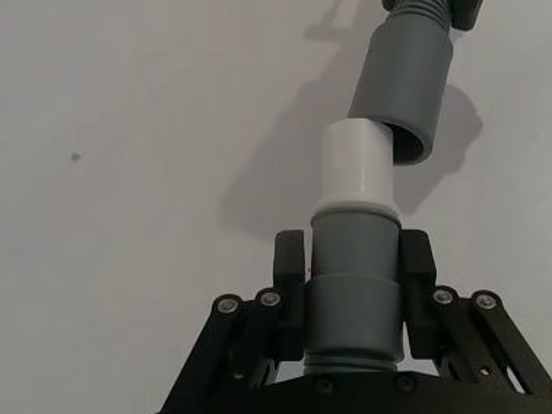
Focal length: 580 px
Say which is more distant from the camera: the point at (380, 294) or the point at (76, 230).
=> the point at (76, 230)
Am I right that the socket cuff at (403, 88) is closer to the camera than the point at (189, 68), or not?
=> yes
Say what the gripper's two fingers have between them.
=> A grey cylindrical fitting
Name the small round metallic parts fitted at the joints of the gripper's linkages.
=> Screws
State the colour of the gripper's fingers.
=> Black
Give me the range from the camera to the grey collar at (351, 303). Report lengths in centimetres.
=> 15.1 centimeters
